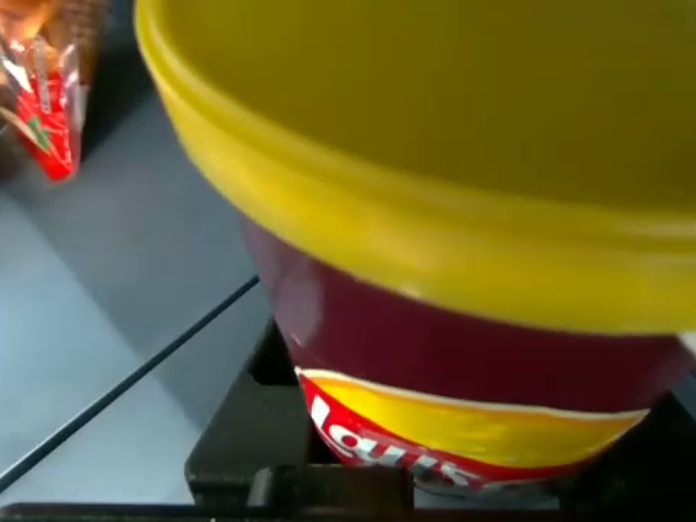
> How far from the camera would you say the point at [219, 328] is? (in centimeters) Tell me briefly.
Roughly 27.1 cm from the viewpoint.
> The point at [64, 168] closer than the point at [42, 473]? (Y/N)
N
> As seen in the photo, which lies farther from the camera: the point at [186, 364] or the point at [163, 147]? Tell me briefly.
Probably the point at [163, 147].
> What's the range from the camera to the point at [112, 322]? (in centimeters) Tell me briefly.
28.1 cm from the camera.
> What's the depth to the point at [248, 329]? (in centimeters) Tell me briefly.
26.8 cm.
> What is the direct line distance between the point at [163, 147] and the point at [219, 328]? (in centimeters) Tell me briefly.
roughly 15.9 cm
